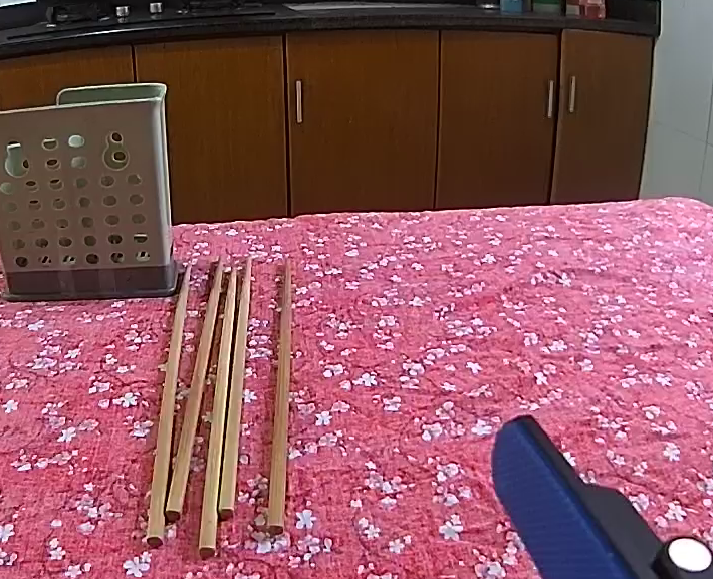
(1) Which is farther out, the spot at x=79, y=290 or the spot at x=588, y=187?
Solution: The spot at x=588, y=187
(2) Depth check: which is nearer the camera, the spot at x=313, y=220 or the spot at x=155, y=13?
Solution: The spot at x=313, y=220
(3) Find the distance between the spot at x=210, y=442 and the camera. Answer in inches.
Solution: 11.3 inches
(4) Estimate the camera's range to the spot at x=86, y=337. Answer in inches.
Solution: 14.5 inches
